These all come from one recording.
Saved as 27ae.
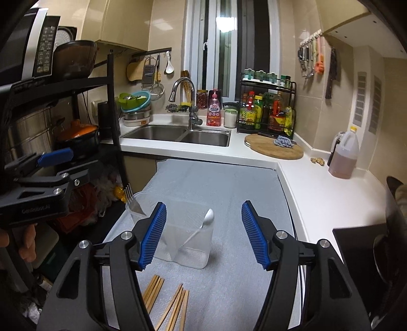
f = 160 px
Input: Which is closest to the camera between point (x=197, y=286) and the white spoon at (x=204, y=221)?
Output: The white spoon at (x=204, y=221)
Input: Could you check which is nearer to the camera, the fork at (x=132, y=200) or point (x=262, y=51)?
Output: The fork at (x=132, y=200)
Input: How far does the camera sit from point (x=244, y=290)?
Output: About 9.1 in
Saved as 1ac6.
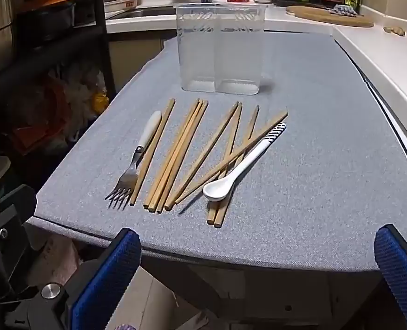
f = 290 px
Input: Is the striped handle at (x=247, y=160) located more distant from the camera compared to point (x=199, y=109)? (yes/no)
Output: No
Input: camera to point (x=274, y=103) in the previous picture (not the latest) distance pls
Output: About 35.2 in
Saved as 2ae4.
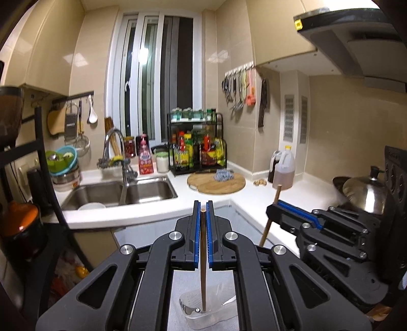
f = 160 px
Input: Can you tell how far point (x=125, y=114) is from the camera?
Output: About 41.7 in
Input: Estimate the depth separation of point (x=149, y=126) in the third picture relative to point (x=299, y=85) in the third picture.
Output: About 17.2 in
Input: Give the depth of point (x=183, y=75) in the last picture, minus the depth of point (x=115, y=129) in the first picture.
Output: 16.1 in
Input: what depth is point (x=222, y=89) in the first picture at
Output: About 45.2 in
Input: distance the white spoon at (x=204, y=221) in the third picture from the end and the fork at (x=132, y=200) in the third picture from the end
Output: About 5.2 in
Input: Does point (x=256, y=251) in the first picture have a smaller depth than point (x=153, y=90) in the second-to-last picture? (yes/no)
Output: Yes
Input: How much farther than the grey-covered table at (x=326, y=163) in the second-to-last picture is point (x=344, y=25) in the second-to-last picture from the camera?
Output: About 18.5 in
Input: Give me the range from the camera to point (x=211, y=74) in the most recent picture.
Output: About 43.9 in
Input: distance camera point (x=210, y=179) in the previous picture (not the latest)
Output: About 12.2 in
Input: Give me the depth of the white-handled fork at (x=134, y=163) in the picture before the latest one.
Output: About 13.3 in
